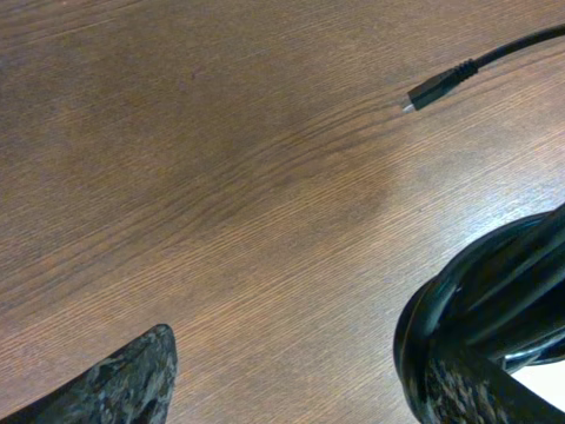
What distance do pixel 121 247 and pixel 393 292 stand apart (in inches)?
8.36

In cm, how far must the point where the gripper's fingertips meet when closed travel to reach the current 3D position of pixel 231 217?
20.5

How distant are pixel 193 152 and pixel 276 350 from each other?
0.532 ft

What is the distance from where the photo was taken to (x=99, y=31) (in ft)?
0.945

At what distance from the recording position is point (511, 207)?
33.7cm

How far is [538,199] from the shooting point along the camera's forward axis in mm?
344

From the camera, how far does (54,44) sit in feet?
0.926

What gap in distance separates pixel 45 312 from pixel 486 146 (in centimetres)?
37.6

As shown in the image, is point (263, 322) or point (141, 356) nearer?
point (141, 356)

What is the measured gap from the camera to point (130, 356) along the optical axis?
77 millimetres

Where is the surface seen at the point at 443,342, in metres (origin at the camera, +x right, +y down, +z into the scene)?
(0.038, 0.031, 0.087)

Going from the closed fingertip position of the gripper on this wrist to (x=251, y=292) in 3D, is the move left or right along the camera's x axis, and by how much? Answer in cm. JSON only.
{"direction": "left", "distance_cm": 2.9}

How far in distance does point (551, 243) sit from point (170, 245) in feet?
0.806

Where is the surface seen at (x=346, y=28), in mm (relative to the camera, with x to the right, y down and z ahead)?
(55, -156, 322)

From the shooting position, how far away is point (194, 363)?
28.0cm

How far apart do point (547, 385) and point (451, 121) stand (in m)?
0.256

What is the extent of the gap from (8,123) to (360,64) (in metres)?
0.267

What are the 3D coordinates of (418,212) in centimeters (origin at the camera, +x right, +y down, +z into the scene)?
(11.7, 0.0, 32.1)

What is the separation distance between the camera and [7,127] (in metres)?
0.273

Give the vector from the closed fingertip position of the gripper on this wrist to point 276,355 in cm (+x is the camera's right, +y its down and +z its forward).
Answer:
(-1.0, 7.5, 19.6)

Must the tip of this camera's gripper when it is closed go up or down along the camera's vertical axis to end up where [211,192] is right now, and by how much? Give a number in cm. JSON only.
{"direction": "up", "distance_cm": 4.9}

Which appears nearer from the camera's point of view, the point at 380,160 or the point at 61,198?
the point at 61,198

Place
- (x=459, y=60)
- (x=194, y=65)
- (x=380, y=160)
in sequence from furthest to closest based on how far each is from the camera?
(x=459, y=60) > (x=380, y=160) > (x=194, y=65)

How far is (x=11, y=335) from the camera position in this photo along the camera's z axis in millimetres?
263

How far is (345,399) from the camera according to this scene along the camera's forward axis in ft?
0.975

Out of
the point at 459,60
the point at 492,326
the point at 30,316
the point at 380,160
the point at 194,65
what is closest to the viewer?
the point at 492,326

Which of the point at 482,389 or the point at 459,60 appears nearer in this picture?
the point at 482,389
